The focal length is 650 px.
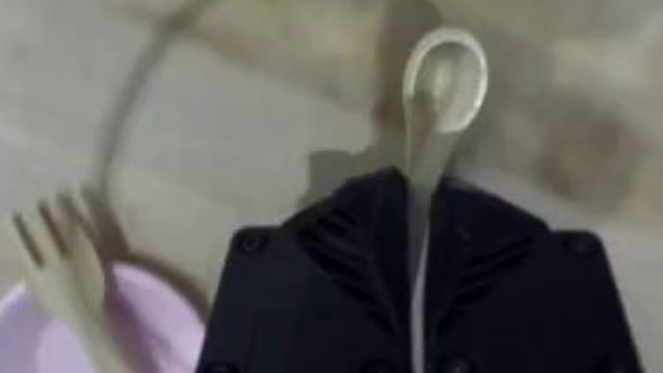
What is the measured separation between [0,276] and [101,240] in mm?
37

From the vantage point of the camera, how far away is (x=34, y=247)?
22.4cm

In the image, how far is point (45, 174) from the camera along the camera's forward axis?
9.21 inches

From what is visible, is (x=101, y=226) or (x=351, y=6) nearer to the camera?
(x=351, y=6)

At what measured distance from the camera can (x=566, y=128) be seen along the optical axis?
8.94 inches

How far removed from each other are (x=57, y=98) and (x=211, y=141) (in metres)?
0.051

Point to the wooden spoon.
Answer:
(444,79)

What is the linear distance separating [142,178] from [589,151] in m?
0.160

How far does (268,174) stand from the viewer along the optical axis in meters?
0.233

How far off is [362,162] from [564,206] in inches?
3.07

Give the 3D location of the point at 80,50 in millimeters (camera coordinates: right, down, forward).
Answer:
(-81, -45, 222)

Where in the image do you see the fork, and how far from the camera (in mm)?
[87,304], 228 mm

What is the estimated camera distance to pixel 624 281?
24.4 centimetres

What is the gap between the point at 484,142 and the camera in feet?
0.751

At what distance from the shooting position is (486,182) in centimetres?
23.3

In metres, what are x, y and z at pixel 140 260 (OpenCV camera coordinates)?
(-0.067, 0.026, 0.242)

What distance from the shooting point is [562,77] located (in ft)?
0.727
